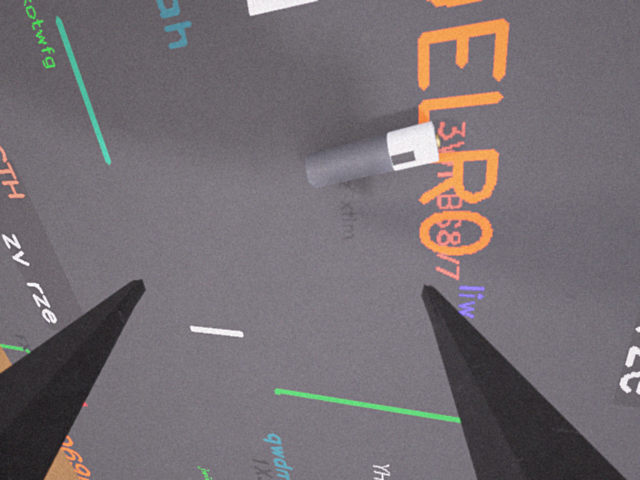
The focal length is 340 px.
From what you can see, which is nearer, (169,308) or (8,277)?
(169,308)

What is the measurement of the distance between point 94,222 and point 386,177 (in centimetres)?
17.5

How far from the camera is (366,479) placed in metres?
0.227

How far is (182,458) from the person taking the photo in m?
0.288

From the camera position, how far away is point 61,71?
0.169 m

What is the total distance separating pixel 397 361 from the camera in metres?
0.180

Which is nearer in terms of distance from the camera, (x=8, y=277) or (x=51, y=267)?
(x=51, y=267)

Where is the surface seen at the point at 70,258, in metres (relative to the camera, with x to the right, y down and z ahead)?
(-0.164, 0.012, 0.225)

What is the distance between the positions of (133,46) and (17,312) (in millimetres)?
244

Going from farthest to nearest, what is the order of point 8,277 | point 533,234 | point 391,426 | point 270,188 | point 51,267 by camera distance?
point 8,277 → point 51,267 → point 391,426 → point 270,188 → point 533,234

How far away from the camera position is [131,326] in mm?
235

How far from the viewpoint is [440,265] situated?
0.496 ft

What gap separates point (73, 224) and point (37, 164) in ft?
0.126

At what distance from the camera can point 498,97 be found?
0.120 meters

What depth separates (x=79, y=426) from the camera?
0.321m

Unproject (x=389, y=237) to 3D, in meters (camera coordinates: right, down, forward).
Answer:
(0.031, -0.001, 0.153)

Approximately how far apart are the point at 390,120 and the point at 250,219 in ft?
0.267
